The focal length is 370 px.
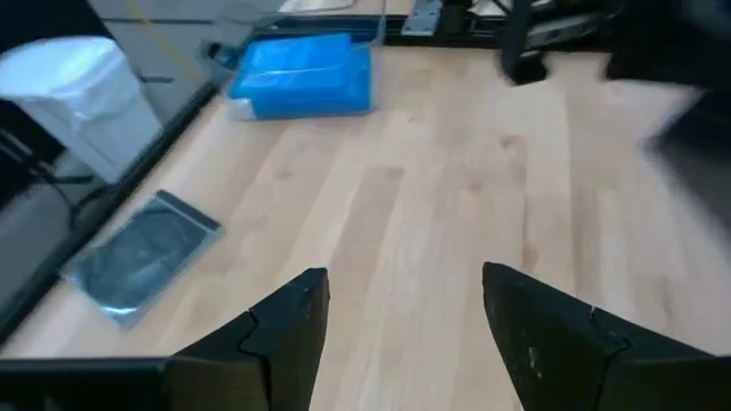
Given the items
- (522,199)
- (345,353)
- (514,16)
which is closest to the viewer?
(514,16)

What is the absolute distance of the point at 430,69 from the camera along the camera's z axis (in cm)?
59.3

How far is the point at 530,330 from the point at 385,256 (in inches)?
12.11

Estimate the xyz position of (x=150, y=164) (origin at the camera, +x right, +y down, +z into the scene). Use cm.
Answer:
(-30.7, -6.2, 51.5)

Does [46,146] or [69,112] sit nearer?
[69,112]

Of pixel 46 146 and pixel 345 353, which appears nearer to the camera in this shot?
pixel 345 353

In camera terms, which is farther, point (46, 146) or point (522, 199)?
point (46, 146)

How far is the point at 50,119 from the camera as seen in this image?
1370 mm

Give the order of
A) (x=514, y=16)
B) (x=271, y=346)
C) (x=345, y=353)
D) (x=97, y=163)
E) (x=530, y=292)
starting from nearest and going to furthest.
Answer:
(x=271, y=346) < (x=530, y=292) < (x=514, y=16) < (x=345, y=353) < (x=97, y=163)

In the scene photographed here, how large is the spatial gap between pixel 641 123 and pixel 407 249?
1.143 ft

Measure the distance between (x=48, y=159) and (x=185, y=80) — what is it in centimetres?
92.1

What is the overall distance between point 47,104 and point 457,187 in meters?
1.535

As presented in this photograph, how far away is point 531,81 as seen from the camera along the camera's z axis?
23.2 centimetres

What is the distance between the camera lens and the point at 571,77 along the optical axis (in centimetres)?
53.9

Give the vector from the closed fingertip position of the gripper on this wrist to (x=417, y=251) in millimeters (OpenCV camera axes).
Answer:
(40, 25, 275)

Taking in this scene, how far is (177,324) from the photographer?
14.25 inches

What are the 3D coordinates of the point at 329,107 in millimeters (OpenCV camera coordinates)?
(-57, -147, 534)

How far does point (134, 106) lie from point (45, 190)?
788 millimetres

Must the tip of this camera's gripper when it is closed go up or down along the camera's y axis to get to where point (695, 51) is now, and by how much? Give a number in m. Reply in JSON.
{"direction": "up", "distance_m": 0.097}

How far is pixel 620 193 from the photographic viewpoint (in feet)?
1.312

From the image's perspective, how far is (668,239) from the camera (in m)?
0.360

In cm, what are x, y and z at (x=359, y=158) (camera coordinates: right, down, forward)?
(-1.2, -6.7, 48.4)

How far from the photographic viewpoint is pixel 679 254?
349 mm

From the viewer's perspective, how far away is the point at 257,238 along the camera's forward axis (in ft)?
1.379

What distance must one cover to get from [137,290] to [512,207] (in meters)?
0.411

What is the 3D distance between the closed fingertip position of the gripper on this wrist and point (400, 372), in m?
0.234

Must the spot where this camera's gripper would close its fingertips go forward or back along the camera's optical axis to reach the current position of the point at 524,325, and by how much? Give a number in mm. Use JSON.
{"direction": "back", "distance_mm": 28}
